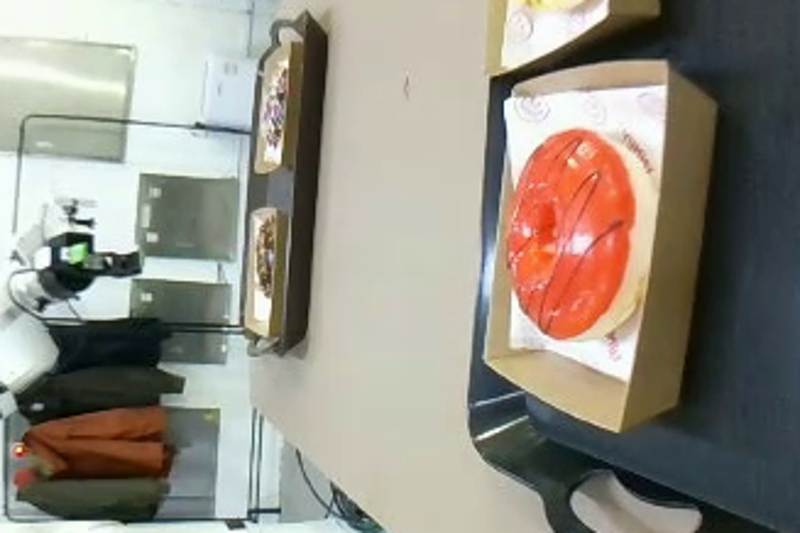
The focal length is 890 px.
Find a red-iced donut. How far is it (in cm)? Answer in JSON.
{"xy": [583, 218], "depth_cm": 36.8}
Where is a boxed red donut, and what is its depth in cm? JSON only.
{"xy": [610, 143], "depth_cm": 35.6}
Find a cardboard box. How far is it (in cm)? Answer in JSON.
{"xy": [610, 402], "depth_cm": 35.5}
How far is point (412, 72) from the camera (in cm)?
68.1
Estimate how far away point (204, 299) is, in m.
4.594
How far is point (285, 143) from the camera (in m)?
0.942
